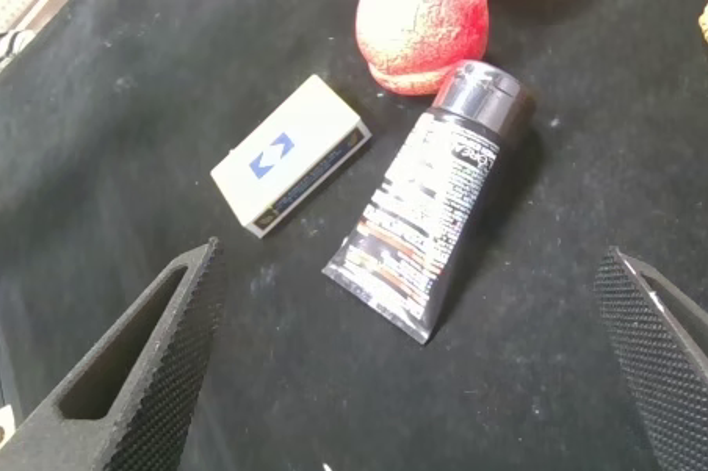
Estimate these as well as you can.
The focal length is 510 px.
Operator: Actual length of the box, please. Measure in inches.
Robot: 3.8 inches
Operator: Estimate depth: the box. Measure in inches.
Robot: 12.4 inches
